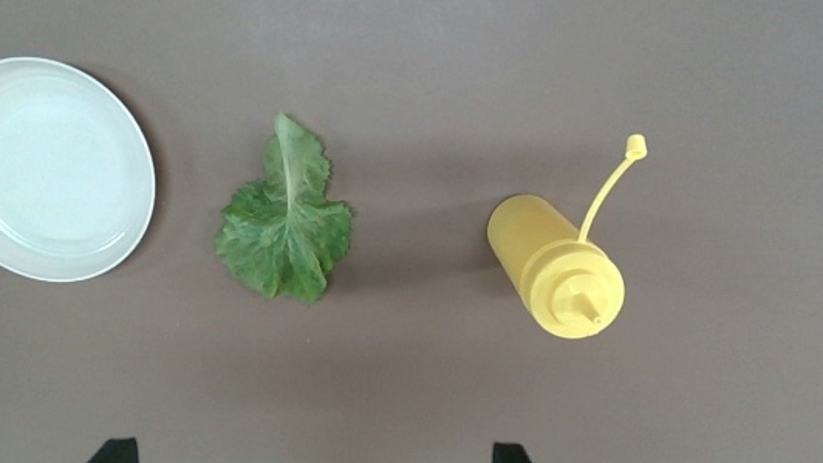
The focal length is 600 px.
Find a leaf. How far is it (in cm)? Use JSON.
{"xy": [283, 236], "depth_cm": 53.7}
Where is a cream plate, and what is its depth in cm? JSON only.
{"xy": [42, 168], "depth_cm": 53.7}
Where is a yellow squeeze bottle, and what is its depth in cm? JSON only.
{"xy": [568, 284], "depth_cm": 30.7}
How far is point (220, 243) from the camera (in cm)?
54.7
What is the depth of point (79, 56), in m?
0.514
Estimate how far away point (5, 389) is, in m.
0.608
